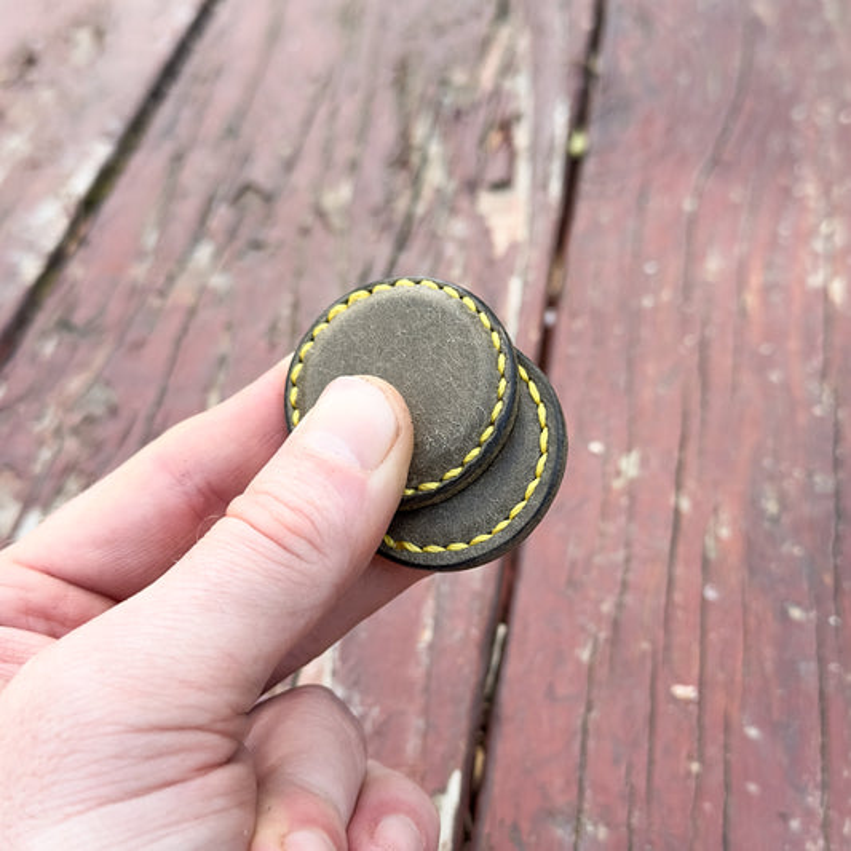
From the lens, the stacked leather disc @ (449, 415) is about 25.0 cm away.
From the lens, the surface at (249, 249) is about 34.2 cm away.
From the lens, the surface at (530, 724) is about 27.0 cm away.
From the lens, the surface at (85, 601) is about 28.4 cm away.
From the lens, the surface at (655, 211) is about 33.5 cm away.
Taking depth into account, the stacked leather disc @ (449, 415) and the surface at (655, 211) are 10.9 cm apart.
